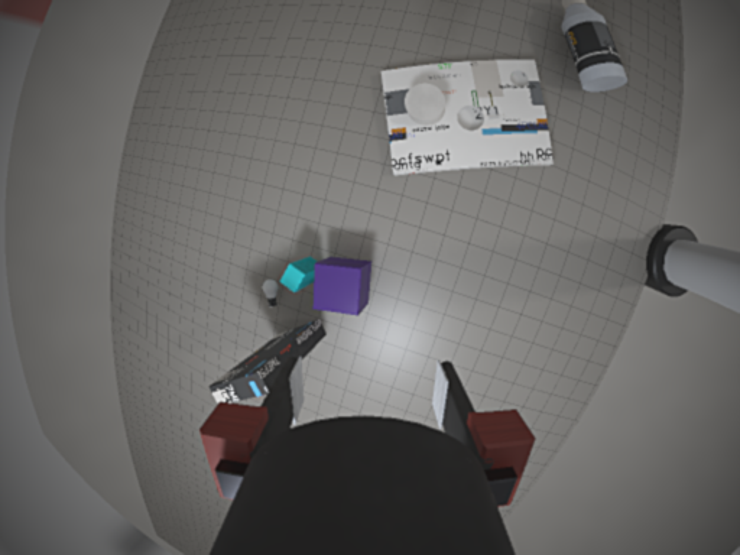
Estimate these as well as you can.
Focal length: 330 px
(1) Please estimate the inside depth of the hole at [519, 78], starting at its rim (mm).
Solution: 9
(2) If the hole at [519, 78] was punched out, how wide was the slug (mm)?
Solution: 22
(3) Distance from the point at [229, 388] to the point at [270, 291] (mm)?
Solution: 150
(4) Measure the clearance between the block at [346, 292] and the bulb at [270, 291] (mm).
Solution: 67
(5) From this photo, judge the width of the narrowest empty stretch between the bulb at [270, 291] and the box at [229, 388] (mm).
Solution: 37
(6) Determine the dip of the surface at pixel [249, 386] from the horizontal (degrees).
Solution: 0
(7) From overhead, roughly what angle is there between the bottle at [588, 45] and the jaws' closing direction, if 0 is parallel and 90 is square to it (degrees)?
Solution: 78
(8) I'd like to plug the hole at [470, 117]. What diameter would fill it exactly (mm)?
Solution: 29
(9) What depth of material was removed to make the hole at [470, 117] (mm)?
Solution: 11
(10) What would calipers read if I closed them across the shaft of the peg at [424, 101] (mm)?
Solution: 42
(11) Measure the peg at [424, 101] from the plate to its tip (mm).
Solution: 22
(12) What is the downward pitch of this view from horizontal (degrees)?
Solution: 73
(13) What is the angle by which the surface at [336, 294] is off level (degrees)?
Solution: 0
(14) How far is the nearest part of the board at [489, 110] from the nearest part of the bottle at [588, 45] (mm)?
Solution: 48
